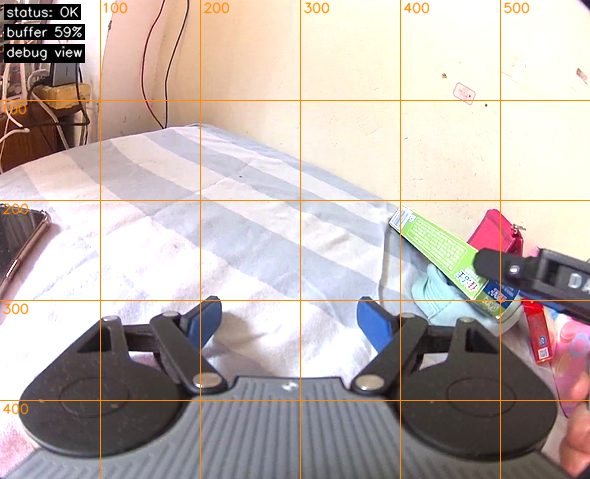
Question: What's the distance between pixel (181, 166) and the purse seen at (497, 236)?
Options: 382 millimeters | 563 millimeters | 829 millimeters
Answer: 382 millimeters

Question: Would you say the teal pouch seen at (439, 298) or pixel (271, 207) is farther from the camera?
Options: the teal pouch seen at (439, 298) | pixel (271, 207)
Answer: pixel (271, 207)

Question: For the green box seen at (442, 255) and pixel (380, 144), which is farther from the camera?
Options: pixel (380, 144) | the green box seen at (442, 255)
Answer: pixel (380, 144)

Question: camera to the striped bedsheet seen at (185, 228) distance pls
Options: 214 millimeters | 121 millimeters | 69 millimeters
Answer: 214 millimeters

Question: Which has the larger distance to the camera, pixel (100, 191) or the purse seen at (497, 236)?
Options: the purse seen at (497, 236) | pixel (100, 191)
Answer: the purse seen at (497, 236)

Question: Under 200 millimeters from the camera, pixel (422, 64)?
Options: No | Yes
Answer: No

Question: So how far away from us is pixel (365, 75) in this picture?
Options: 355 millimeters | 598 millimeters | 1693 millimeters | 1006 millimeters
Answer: 355 millimeters

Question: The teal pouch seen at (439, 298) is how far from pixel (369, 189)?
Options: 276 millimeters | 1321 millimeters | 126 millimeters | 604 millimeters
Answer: 276 millimeters

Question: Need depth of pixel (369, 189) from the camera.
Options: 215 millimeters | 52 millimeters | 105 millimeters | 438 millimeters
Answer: 438 millimeters

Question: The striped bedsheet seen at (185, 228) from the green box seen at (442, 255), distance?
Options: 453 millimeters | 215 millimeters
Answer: 215 millimeters

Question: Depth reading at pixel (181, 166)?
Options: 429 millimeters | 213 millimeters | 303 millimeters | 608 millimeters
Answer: 303 millimeters

